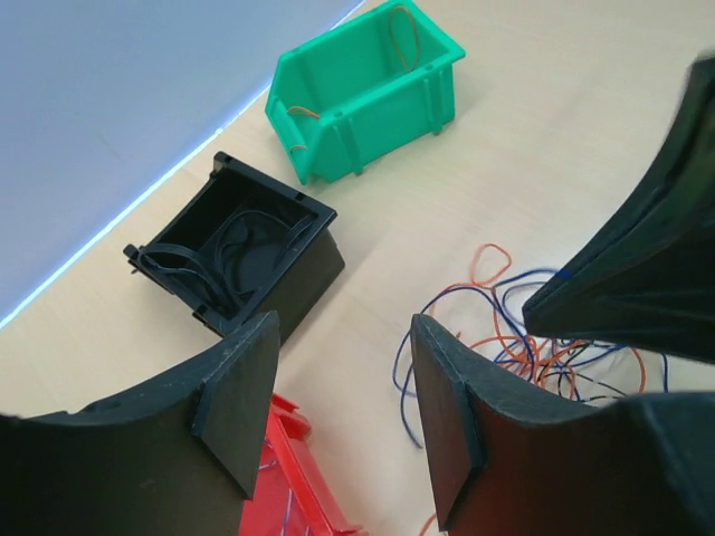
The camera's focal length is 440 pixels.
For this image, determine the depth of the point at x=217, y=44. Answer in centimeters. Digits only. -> 47.8
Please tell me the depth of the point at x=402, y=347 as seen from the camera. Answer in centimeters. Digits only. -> 34.5
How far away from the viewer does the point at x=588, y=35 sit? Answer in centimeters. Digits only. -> 45.6
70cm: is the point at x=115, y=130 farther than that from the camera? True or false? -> false
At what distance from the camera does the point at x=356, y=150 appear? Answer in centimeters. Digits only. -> 40.8
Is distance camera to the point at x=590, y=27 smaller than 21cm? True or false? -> false
